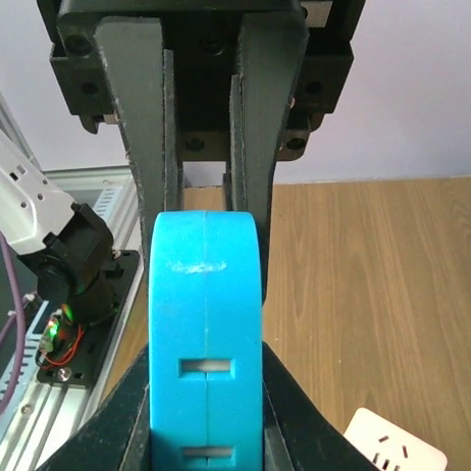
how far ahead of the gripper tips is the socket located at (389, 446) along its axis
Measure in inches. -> 3.9 in.
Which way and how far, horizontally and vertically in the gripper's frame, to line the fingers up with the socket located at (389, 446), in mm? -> Right: 123 mm / down: 174 mm.
